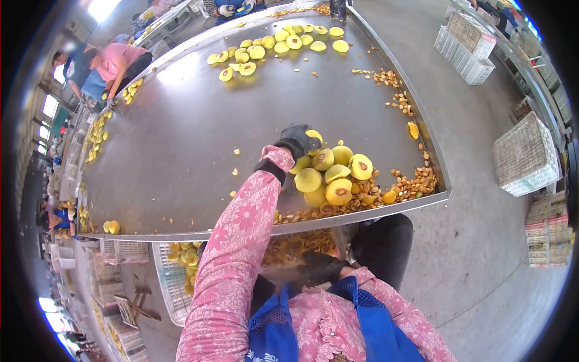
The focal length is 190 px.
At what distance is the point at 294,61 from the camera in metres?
0.568

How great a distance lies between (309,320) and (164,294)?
0.785 metres

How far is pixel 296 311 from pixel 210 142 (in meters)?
0.522

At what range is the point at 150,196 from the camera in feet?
1.746

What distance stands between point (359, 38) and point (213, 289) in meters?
0.894

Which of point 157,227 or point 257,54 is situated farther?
point 257,54

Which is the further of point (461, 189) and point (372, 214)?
point (461, 189)

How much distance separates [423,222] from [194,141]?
102.5 cm

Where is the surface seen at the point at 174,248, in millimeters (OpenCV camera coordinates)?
(-609, 309, 724)

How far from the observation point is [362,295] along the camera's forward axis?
27.4cm

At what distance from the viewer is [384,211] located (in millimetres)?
373

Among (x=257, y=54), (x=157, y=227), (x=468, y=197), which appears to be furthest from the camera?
(x=468, y=197)

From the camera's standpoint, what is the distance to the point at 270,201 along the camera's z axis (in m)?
0.329

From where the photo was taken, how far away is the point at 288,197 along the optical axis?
0.485 m

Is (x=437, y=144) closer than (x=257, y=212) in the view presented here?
No

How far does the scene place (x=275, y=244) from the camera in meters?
0.760

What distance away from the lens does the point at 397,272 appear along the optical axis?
354 mm

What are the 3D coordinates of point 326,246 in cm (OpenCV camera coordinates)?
(11.4, 24.3, 71.2)

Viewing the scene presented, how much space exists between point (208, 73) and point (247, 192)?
0.678 m

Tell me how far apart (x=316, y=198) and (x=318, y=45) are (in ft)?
1.930

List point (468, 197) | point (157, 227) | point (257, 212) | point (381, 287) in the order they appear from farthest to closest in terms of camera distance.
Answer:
1. point (468, 197)
2. point (157, 227)
3. point (381, 287)
4. point (257, 212)

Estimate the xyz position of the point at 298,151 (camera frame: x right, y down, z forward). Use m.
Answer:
(0.001, -0.070, 0.367)

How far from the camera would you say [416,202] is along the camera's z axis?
0.358m
